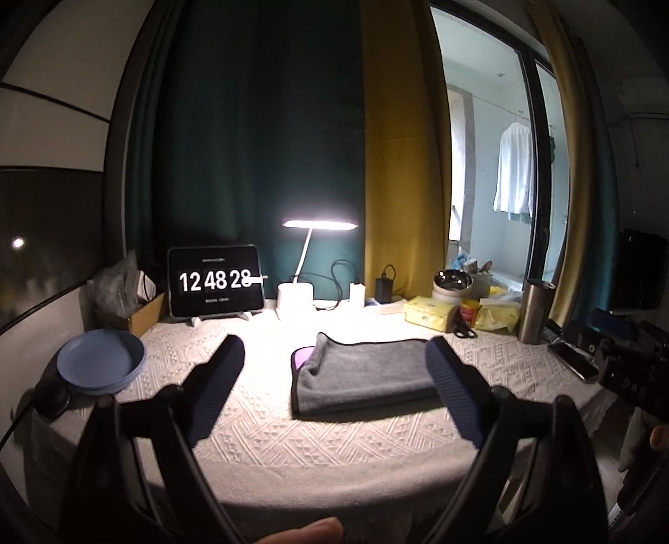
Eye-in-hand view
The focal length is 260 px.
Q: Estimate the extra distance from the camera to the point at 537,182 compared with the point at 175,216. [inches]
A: About 12.5in further away.
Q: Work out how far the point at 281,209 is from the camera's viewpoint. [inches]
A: It's about 25.9in away.
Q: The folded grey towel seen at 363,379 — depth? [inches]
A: 15.8in.
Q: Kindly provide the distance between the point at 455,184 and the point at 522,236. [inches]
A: I'd say 34.9in.
